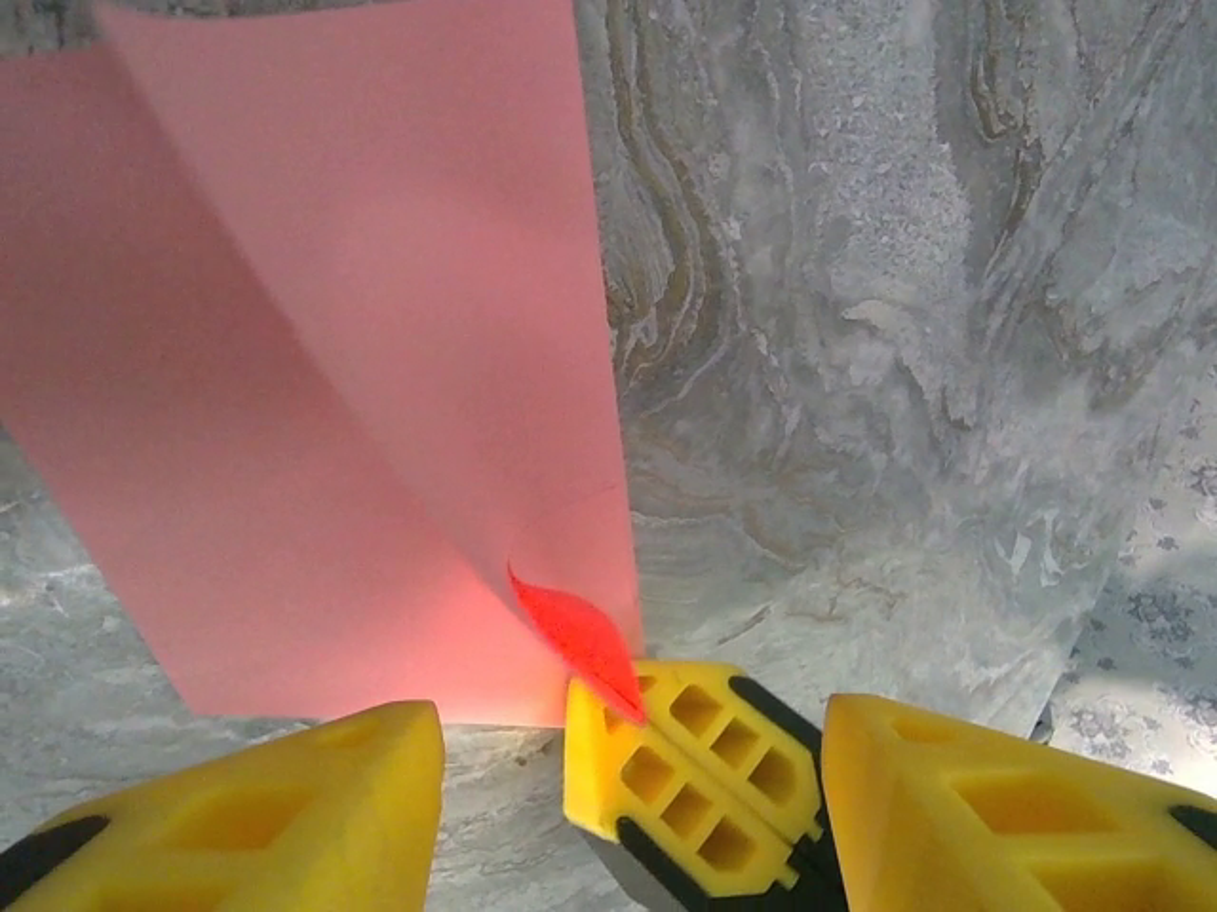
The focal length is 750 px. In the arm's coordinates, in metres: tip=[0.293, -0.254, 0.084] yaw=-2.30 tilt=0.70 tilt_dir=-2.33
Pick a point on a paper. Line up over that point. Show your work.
Paper: pixel (310, 399)
Spot straight below the gripper: (387, 515)
Gap right in the image: about -0.010 m
Gap up in the image: about 0.026 m
Image right, in the arm's axes = (cos(yaw), sin(yaw)) = (cos(-2.30), sin(-2.30)) = (-0.666, -0.746)
Image up, in the arm's axes = (-sin(yaw), cos(yaw)) = (0.746, -0.666)
Move = gap right * image right + gap up * image up = -0.010 * (-0.666, -0.746) + 0.026 * (0.746, -0.666) = (0.026, -0.010) m
Target = tip + move = (0.293, -0.254) + (0.026, -0.010) = (0.319, -0.264) m
Length of the move = sqrt(0.026^2 + (-0.010)^2) = 0.028 m
Lined up before the move (within 0.02 m)? 0.028 >= 0.02, so no
